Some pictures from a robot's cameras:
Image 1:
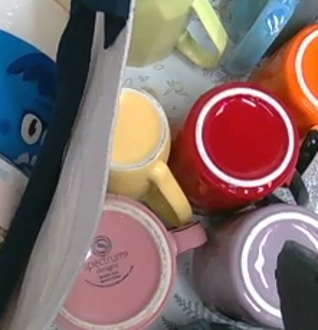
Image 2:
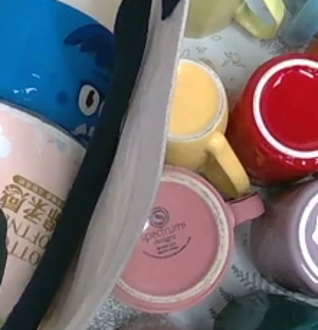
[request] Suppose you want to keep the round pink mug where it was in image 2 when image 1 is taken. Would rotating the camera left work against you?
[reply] no
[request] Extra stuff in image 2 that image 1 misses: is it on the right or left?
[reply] left
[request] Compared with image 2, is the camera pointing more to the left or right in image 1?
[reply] right
